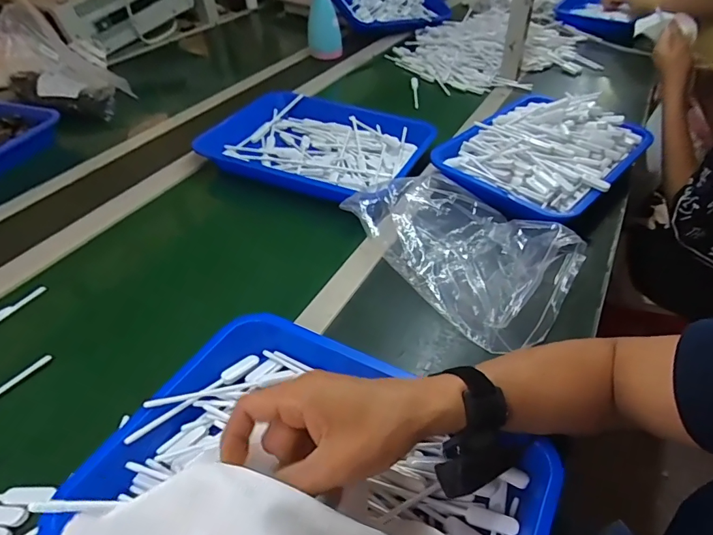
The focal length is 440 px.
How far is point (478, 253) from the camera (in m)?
0.570
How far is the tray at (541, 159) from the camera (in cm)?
76.0
